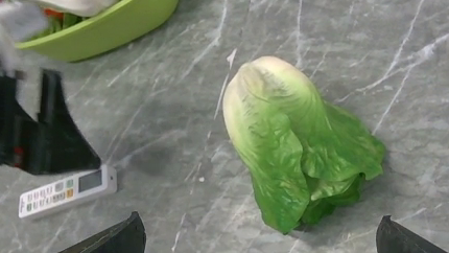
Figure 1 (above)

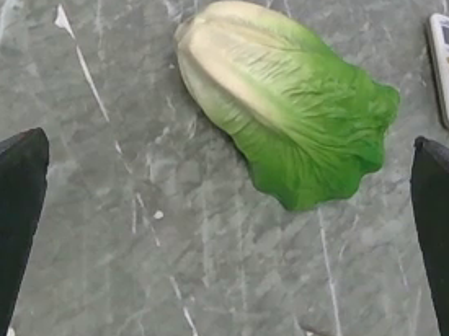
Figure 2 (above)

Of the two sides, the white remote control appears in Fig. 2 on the right.
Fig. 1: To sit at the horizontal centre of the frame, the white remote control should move right.
